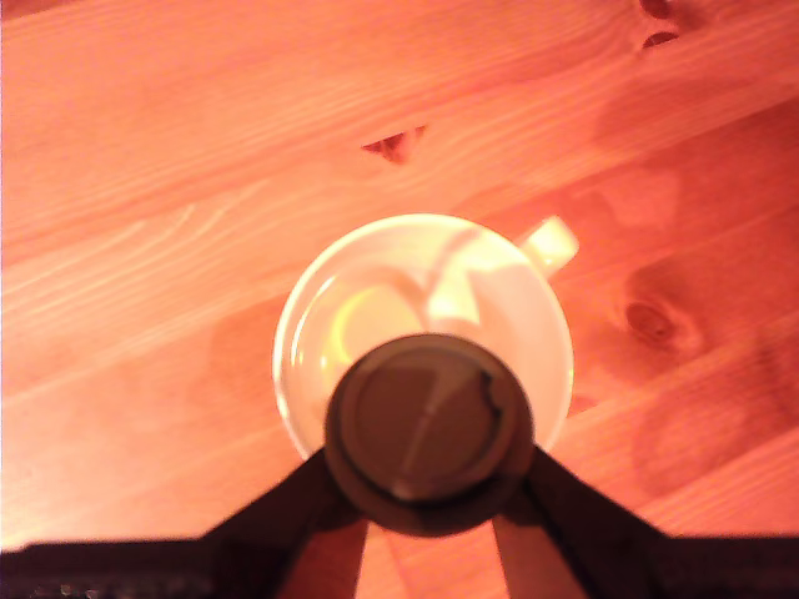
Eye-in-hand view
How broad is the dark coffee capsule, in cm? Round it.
3
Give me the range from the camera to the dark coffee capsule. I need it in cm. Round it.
9
